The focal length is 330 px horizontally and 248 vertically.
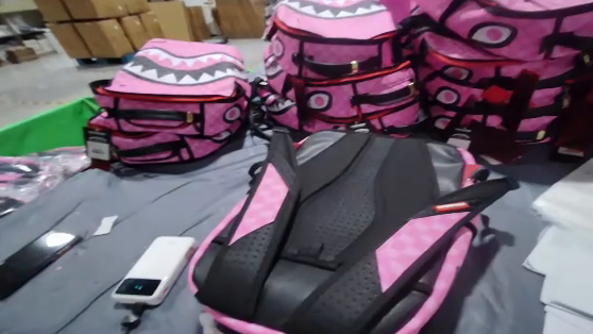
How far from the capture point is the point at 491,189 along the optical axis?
457mm

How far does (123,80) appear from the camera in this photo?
35.61 inches

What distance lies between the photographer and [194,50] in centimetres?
100.8

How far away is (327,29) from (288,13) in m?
0.146

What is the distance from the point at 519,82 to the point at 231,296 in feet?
2.387

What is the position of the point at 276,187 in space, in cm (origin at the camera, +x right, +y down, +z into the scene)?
(-2.5, 4.1, 46.2)

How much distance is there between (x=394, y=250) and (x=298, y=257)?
111mm

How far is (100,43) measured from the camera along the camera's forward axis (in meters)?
5.660

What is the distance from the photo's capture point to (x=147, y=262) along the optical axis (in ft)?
1.735

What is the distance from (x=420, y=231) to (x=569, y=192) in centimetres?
44.4

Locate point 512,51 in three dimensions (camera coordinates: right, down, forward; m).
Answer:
(0.417, -0.291, 0.638)

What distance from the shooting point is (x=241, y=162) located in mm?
849

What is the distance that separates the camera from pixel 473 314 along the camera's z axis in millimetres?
393

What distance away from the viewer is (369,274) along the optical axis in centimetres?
31.7

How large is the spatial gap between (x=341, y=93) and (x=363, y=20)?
0.260 metres

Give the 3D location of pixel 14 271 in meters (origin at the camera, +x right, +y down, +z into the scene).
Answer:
(-0.480, 0.243, 0.592)

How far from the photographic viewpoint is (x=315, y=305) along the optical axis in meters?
0.295

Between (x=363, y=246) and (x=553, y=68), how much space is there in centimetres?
64.6
